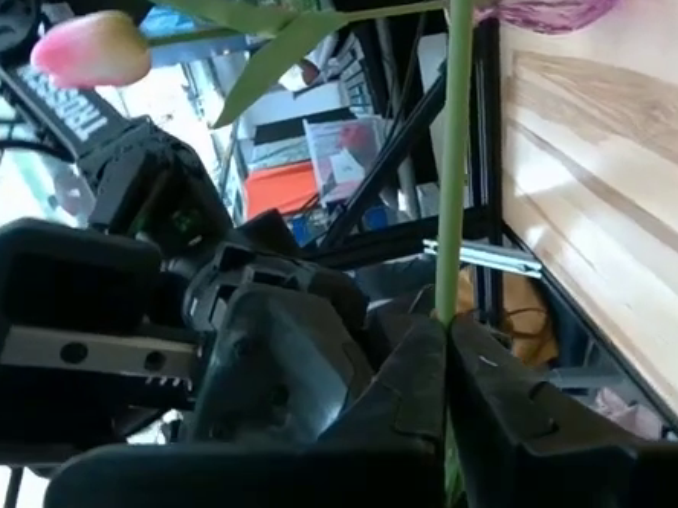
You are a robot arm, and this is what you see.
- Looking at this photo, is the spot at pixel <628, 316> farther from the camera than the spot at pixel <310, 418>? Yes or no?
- Yes.
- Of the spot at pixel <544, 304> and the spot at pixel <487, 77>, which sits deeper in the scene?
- The spot at pixel <544, 304>.
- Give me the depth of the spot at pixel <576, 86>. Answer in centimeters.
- 38.0 centimetres.
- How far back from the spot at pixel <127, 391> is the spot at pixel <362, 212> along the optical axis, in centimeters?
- 43.3 centimetres.
